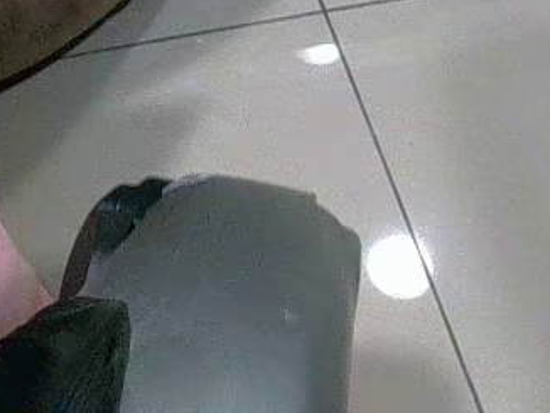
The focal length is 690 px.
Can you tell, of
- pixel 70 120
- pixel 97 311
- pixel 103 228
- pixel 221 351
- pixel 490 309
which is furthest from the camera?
pixel 70 120

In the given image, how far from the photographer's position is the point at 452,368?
48.8 cm

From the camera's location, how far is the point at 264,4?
0.67 m

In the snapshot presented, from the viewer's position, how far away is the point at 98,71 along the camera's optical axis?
625 millimetres

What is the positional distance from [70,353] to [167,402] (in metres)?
0.04

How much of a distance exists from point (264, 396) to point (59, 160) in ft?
1.60

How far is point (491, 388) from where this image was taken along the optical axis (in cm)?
47.9

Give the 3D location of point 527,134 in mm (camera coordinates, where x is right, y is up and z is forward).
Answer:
(218, 62, 588)

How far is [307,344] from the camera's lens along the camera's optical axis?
0.475 feet

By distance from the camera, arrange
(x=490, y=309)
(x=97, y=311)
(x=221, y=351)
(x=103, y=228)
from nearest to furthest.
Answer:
1. (x=97, y=311)
2. (x=221, y=351)
3. (x=103, y=228)
4. (x=490, y=309)

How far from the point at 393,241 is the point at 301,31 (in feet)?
0.76

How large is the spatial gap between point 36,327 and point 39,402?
16mm

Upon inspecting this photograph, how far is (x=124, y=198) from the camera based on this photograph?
0.659ft

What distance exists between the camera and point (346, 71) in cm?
62.4

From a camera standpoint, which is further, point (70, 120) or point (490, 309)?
point (70, 120)

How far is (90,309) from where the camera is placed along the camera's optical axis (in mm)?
95

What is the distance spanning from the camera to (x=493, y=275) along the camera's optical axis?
0.52m

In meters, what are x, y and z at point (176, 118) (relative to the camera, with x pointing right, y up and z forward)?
(-0.085, 0.074, 0.598)

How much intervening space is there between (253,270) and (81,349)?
0.266 feet

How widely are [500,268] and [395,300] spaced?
0.289 feet

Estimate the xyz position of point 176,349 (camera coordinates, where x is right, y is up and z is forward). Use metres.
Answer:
(-0.019, -0.028, 0.132)

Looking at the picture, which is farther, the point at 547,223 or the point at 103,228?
the point at 547,223

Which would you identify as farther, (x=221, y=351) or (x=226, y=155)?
(x=226, y=155)
